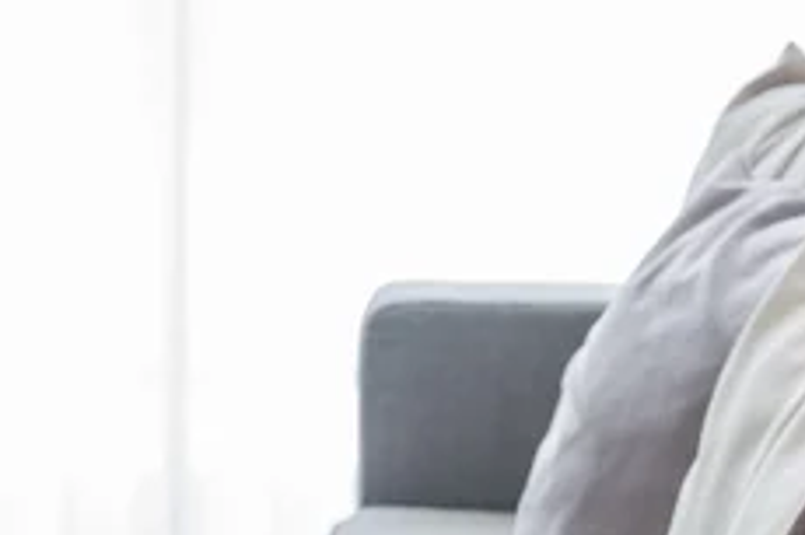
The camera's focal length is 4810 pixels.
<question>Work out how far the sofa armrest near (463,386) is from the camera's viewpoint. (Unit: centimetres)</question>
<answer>445.0 centimetres</answer>
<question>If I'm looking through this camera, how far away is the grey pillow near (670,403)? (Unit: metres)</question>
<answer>3.719 metres</answer>
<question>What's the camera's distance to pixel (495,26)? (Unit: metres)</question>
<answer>5.042 metres</answer>
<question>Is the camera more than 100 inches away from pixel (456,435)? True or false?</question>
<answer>true</answer>
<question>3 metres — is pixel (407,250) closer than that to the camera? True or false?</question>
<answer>false</answer>
